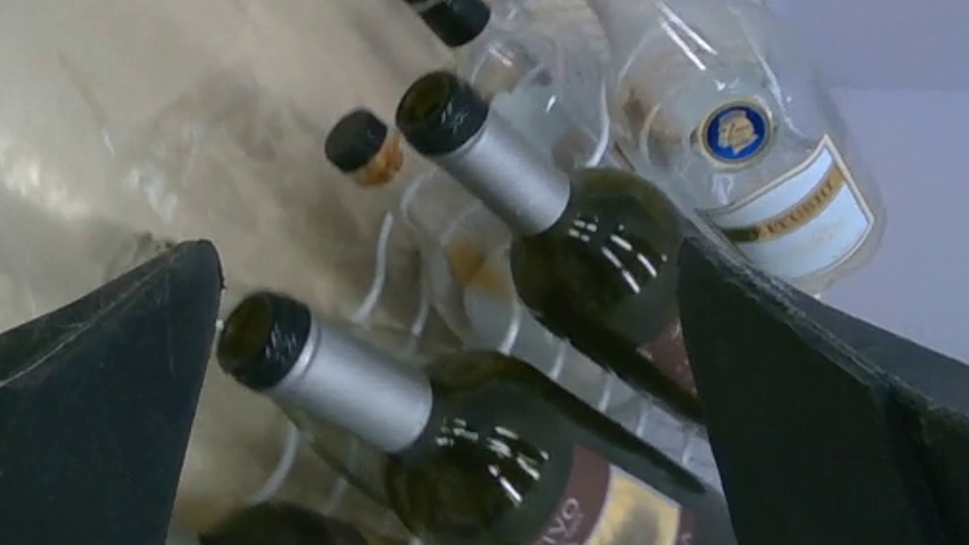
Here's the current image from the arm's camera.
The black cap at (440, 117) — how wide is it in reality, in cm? about 2.8 cm
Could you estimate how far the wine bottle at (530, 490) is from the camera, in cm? about 28.0 cm
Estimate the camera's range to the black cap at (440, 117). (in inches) about 10.6 in
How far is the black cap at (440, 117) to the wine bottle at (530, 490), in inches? about 5.1 in
